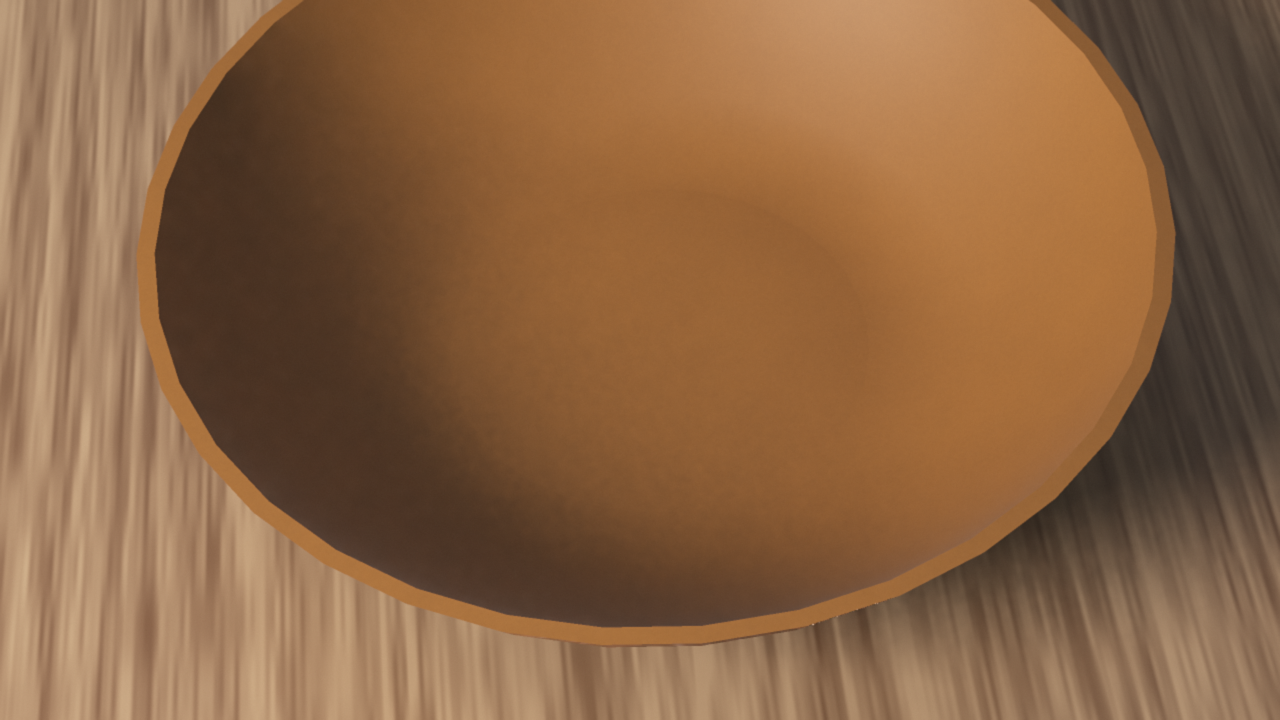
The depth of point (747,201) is 47 centimetres.
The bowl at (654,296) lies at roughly 46 centimetres from the camera.
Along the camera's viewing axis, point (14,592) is 43 centimetres out.
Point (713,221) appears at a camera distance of 47 centimetres.
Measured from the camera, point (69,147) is 49 centimetres away.
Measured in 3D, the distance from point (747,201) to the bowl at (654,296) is 3 centimetres.
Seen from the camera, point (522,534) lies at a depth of 42 centimetres.
